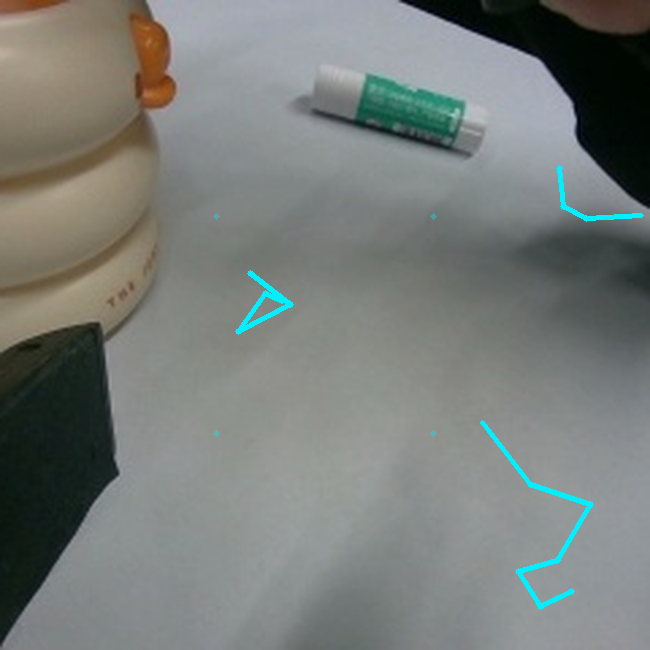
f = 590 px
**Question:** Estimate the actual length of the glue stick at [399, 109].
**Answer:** approx. 0.095m

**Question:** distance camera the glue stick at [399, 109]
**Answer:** approx. 0.317m

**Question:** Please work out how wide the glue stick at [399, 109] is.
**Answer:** approx. 0.027m

